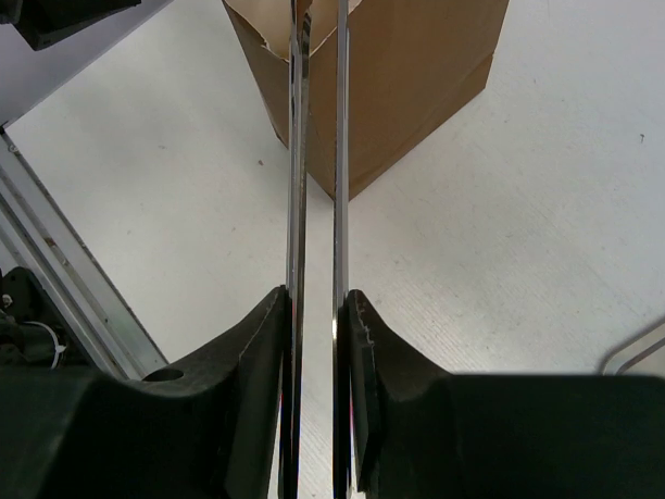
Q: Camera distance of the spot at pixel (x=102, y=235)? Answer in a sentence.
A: The spot at pixel (x=102, y=235) sits about 477 mm away.
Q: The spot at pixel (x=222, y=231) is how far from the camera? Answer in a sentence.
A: It's roughly 465 mm from the lens.
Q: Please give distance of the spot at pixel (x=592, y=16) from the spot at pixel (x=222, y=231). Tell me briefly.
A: Close to 483 mm.
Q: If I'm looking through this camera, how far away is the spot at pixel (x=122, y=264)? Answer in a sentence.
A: Its depth is about 466 mm.
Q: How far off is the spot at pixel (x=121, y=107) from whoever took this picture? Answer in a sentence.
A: It's 512 mm away.
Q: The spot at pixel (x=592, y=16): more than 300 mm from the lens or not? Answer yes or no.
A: yes
